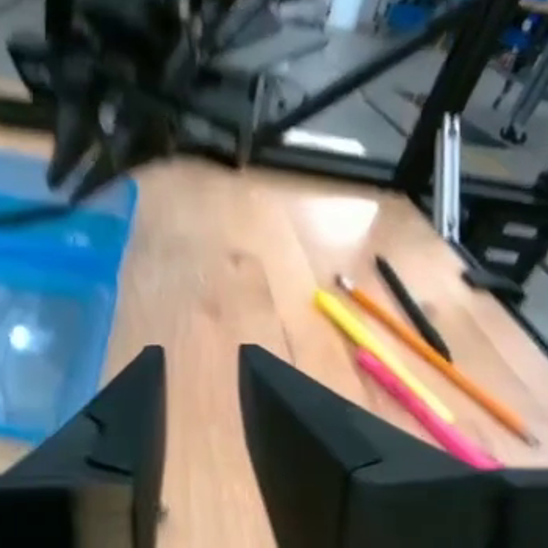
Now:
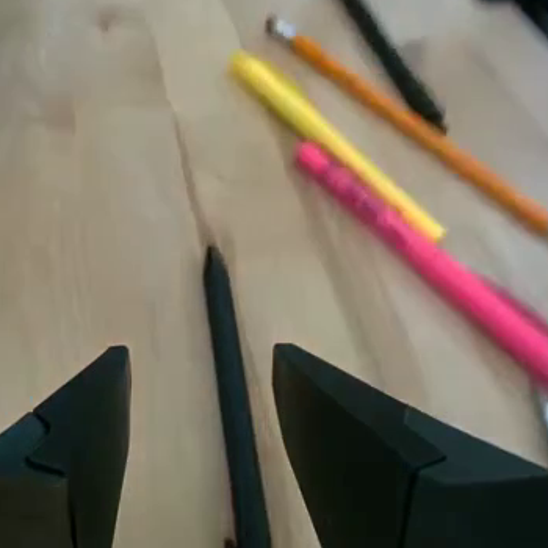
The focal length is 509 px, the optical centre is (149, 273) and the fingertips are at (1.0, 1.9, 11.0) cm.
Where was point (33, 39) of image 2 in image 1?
[193, 261]
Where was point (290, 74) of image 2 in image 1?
[351, 310]
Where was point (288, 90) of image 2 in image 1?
[351, 317]
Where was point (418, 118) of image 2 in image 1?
[434, 350]
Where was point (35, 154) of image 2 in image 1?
[200, 329]
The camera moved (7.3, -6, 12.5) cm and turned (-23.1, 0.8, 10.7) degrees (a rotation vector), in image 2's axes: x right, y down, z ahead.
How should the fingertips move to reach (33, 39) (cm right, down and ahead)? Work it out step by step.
Same point in image 1: (193, 261)
Lens distortion: small
With the camera's turn undone = (193, 261) rotated by (23.1, -0.8, -10.7) degrees = (166, 34)
Parallax in x = 166 - 33 = 133 px
Pixels from centre = 166 - 149 = 17 px
Depth = (focal length * move right - pixels from centre * move ahead) / parallax = (509 * 7.3 - 17 * 12.5) / 133 = (3715.7 - 212.5) / 133 = 3503.2 / 133 = 26.3 cm
Right of the camera = (x - centre x) * depth / focal length = (33 - 149) * 26.3 / 509 = -6.0 cm
Down from the camera = (y - centre y) * depth / focal length = (39 - 273) * 26.3 / 509 = -12.1 cm
From the fingertips = (right, down, depth) - fingertips = (-6.0, -12.1, 26.3) - (1.0, 1.9, 11.0) = (-7.0, -14.0, 15.3) cm
Would the fingertips close on that exact spot? no
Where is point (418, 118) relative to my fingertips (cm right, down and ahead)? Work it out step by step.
Same point in image 1: (434, 350)
Lens distortion: small, but the shift is too small to rely on once the turn is undone
Estimated depth: about 24.4 cm
Right of the camera = (x - centre x) * depth / focal length = (418 - 149) * 24.4 / 509 = 12.9 cm
Down from the camera = (y - centre y) * depth / focal length = (118 - 273) * 24.4 / 509 = -7.4 cm
From the fingertips = (right, down, depth) - fingertips = (12.9, -7.4, 24.4) - (1.0, 1.9, 11.0) = (11.9, -9.3, 13.4) cm
Would the fingertips close on that exact spot? no
